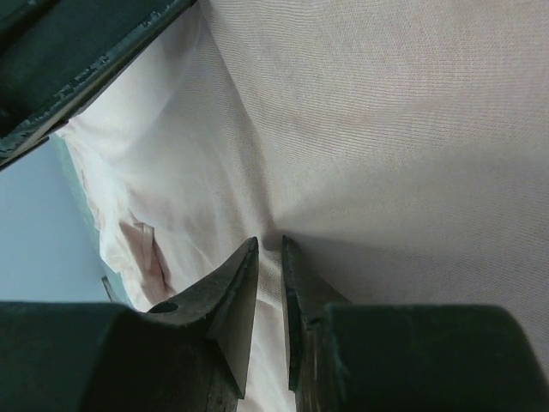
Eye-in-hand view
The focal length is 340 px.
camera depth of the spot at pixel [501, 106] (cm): 6.9
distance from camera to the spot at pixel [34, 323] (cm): 3.3
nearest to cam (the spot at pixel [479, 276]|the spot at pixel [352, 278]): spot at pixel [479, 276]
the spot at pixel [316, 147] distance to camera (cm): 11.1
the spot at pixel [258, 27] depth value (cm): 11.2
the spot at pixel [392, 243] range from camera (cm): 10.3
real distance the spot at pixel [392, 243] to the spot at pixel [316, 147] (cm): 3.9
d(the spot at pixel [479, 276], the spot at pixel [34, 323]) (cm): 9.3
